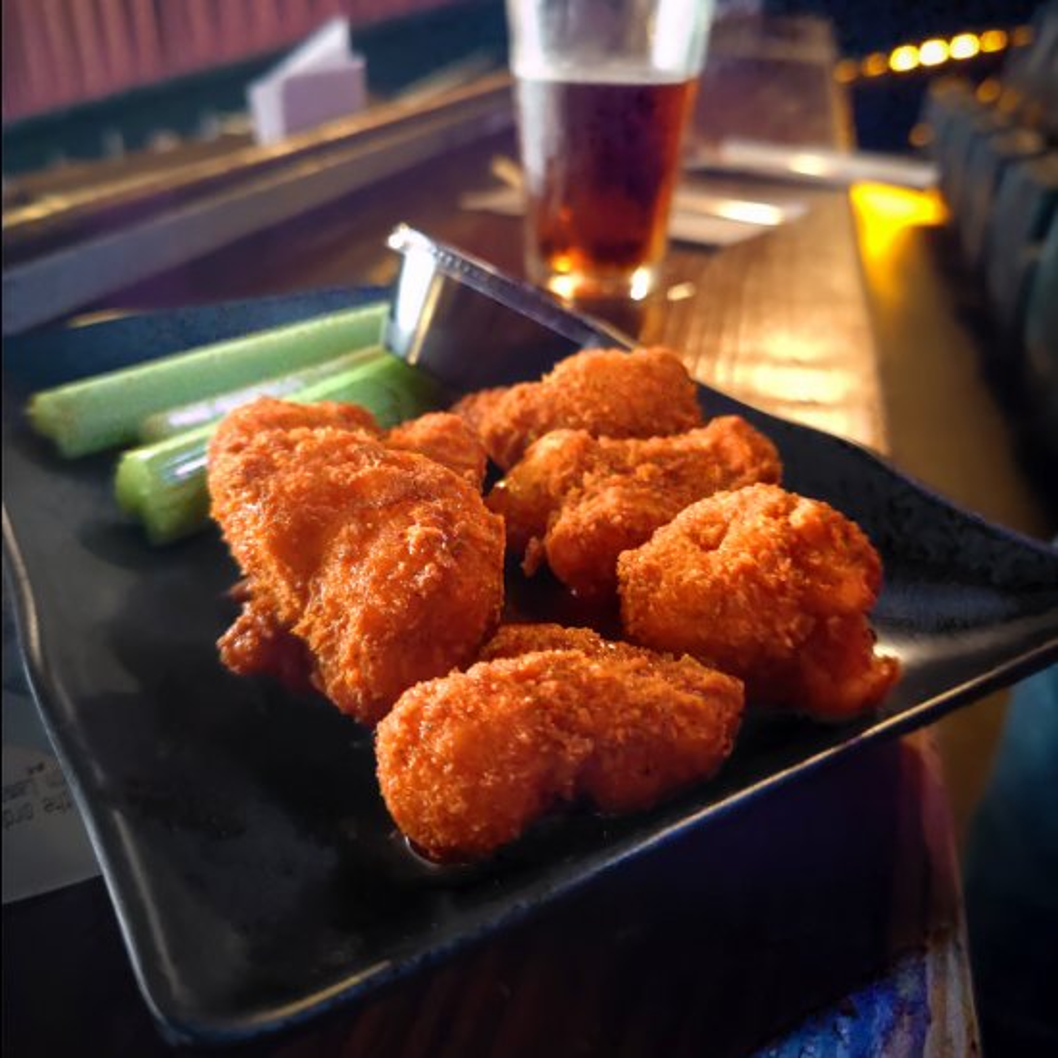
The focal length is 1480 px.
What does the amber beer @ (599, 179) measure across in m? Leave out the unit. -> 0.06
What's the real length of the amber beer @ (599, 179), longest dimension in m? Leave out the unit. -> 0.09
